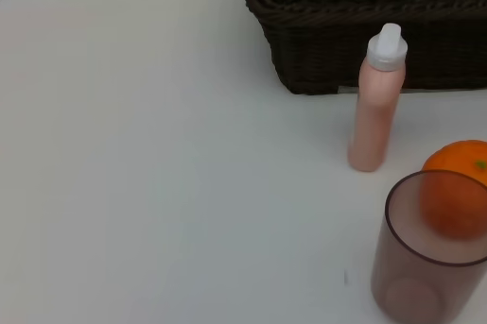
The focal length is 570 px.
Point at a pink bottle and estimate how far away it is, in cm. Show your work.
Pixel: (383, 66)
Edges: (358, 93), (397, 101)
Apparent size = √((397 − 358)² + (101 − 93)²) = 40 px
Physical size ≈ 3.0 cm
Depth = focal length × physical size ÷ apparent size = 570 × 3.0 ÷ 40 = 42.8 cm
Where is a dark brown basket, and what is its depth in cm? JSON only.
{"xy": [473, 33], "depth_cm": 47.6}
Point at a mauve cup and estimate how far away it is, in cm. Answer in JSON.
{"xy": [443, 231], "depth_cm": 37.9}
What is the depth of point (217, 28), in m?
0.59
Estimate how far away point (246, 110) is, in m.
0.53
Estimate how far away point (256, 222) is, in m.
0.46
